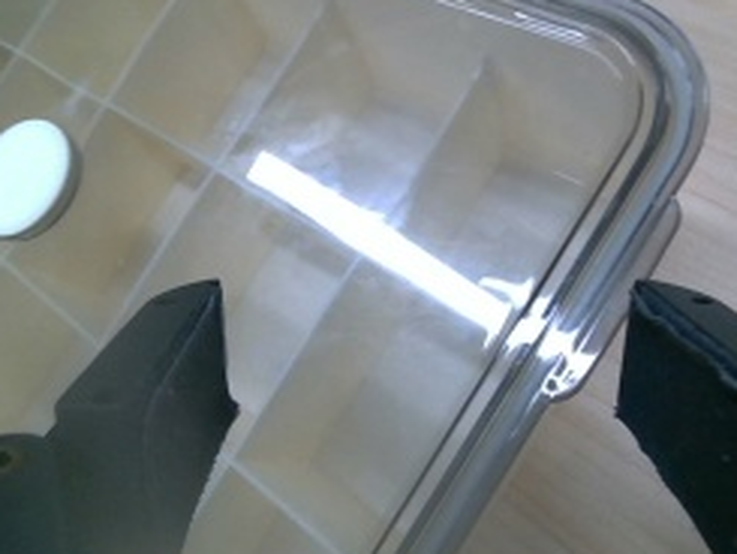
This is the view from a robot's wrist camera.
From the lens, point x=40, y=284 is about 0.219 metres away.
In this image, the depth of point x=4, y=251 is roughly 0.219 metres.
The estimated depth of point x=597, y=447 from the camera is 0.182 metres.
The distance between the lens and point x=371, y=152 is 0.231 metres.
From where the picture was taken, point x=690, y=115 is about 0.122 metres away.
